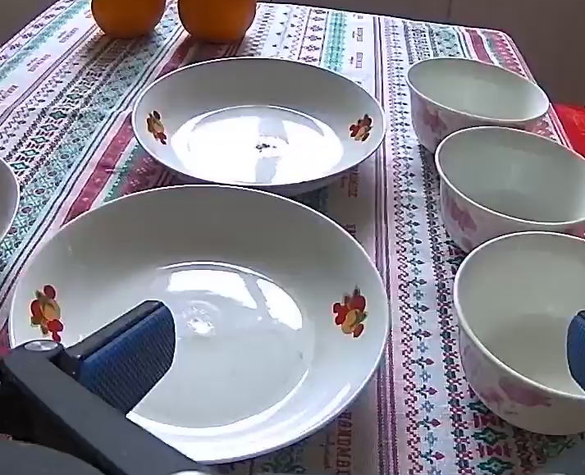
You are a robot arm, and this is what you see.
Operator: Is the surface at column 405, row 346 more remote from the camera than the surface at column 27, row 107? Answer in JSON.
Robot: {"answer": false}
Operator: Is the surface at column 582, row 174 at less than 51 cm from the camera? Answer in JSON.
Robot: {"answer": true}
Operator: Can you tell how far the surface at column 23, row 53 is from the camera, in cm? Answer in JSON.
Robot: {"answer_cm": 56.1}
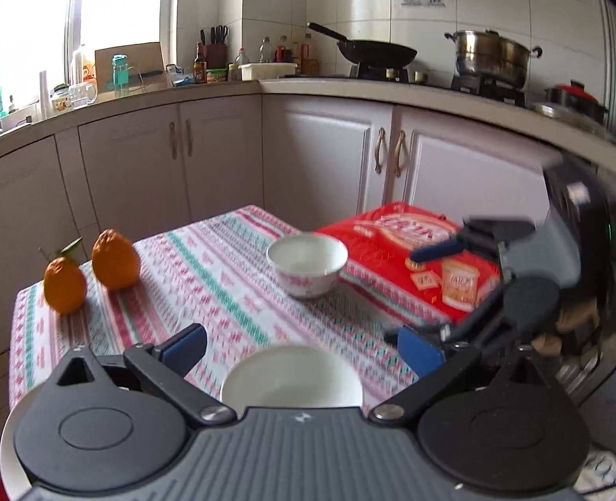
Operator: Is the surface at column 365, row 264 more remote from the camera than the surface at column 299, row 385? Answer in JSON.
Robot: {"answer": true}
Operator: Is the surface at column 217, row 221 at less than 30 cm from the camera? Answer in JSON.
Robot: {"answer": false}
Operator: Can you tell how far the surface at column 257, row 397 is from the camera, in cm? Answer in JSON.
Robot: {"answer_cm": 23.2}
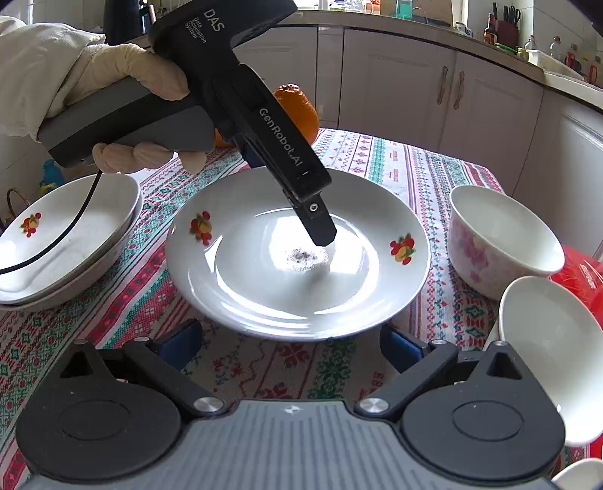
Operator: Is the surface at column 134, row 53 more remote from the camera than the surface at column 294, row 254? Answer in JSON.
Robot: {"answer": false}
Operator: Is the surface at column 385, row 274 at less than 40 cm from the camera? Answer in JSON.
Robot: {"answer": true}
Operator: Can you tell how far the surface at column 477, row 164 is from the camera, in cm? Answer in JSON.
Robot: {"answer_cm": 85.3}
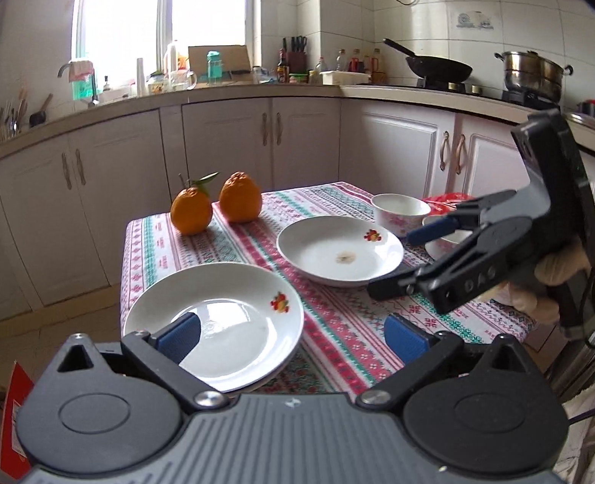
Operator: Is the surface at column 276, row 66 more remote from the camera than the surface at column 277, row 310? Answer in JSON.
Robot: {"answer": true}
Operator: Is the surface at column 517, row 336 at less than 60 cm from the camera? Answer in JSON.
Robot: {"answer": true}
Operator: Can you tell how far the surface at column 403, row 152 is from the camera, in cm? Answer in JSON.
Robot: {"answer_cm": 105.3}
